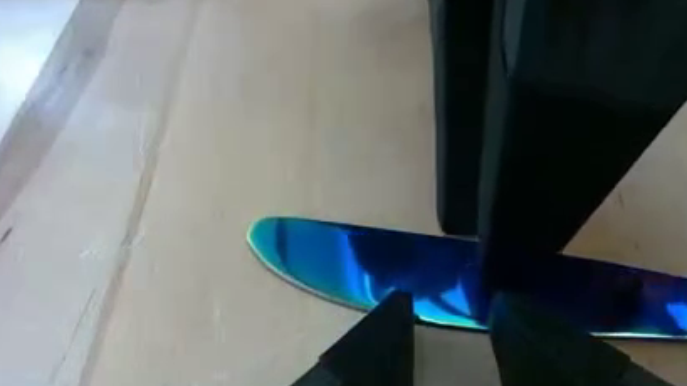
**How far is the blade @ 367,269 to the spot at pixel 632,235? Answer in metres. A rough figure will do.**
0.06 m

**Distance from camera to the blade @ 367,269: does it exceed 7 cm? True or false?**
True

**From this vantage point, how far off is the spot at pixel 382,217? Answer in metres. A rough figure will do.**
0.14 m

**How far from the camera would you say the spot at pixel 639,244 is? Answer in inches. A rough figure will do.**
5 in

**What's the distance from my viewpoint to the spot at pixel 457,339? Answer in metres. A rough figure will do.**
0.11 m

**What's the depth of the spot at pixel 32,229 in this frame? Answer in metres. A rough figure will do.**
0.15 m

